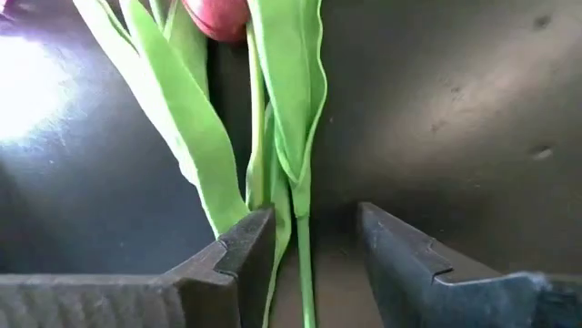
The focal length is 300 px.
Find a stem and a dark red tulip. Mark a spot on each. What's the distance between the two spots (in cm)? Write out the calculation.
Stem: pixel (302, 220), depth ~ 11.1 cm
Dark red tulip: pixel (221, 16), depth ~ 9.9 cm
Offset across the image ~ 7.6 cm
Depth offset = 11.1 - 9.9 = 1.2 cm
Distance = sqrt(offset across the image**2 + depth offset**2) = sqrt(7.6**2 + 1.2**2) = 7.7 cm
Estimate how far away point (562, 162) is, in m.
0.100
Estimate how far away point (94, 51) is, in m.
0.124
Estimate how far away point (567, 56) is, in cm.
9.8
